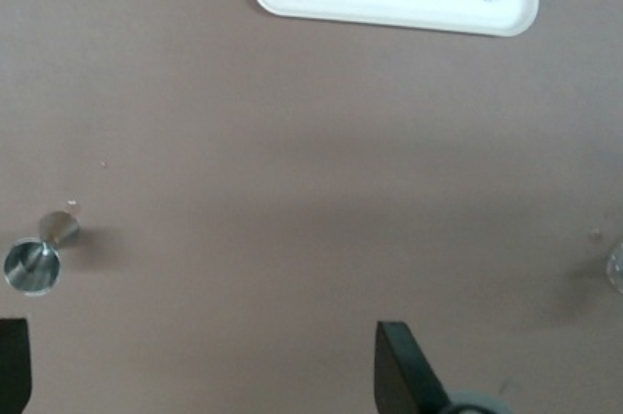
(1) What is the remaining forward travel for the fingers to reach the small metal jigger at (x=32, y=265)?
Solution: 33.0 centimeters
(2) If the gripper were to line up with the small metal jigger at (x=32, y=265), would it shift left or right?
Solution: Left
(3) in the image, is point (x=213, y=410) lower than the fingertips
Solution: Yes
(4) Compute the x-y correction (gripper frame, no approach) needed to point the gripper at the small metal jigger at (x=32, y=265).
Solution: Left by 16.6 centimeters, down by 7.8 centimeters
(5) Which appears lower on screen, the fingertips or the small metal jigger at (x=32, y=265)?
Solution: The fingertips
